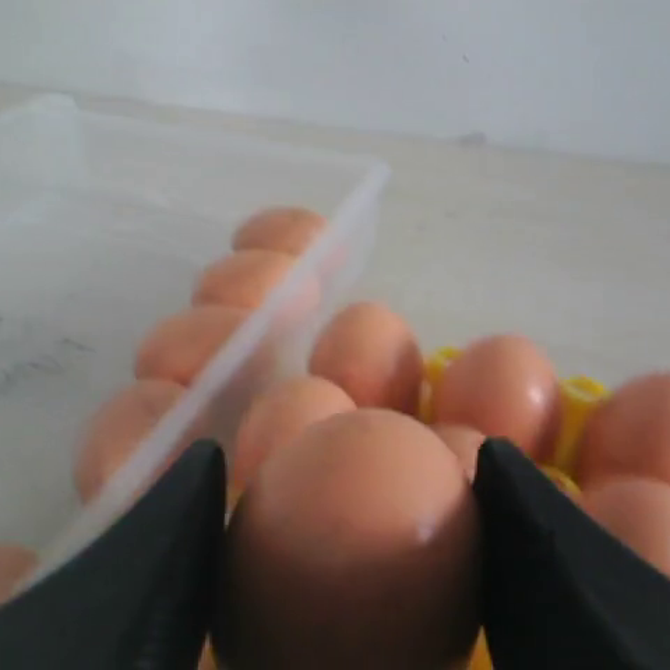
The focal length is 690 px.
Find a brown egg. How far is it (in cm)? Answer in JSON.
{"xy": [352, 566], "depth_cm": 8.7}
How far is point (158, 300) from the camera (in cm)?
36.2
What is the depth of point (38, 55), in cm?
62.6
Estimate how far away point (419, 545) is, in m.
0.090
